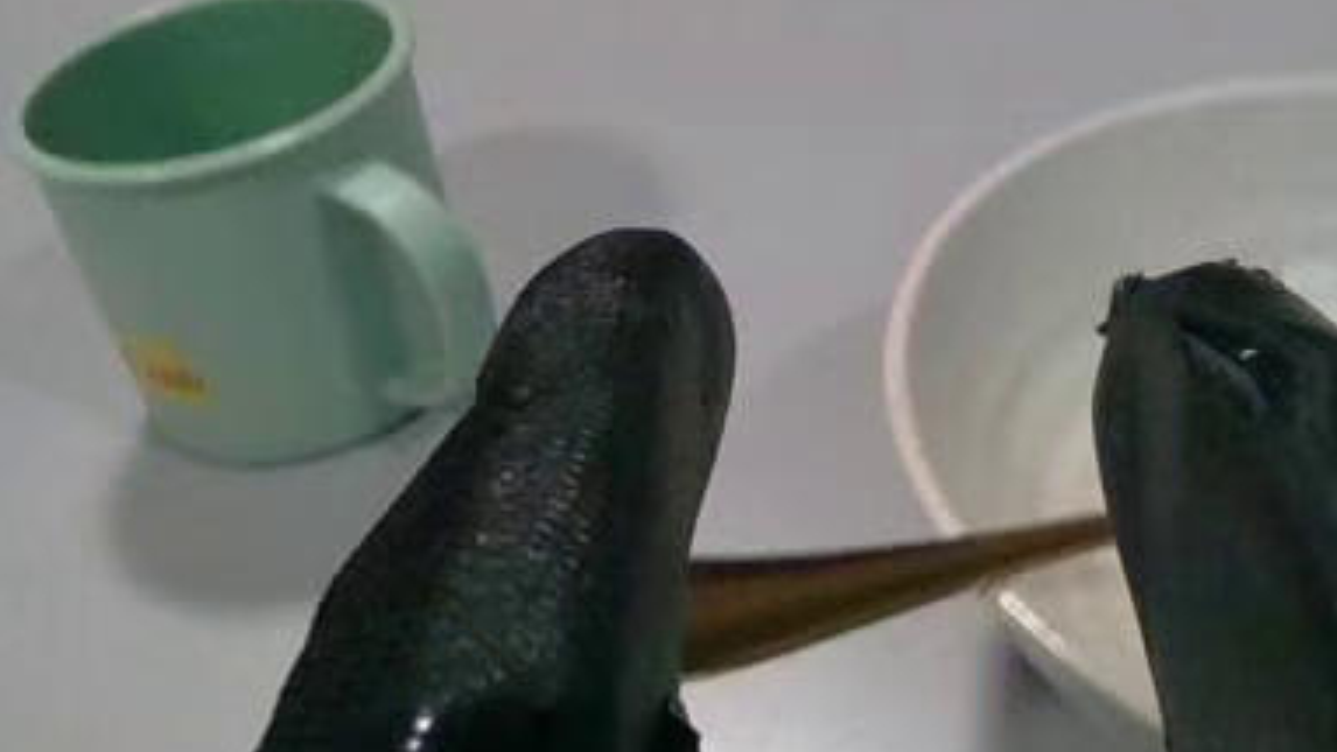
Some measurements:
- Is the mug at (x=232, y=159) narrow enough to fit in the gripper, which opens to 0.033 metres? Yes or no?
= no
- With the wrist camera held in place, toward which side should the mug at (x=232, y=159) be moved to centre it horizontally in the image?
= right
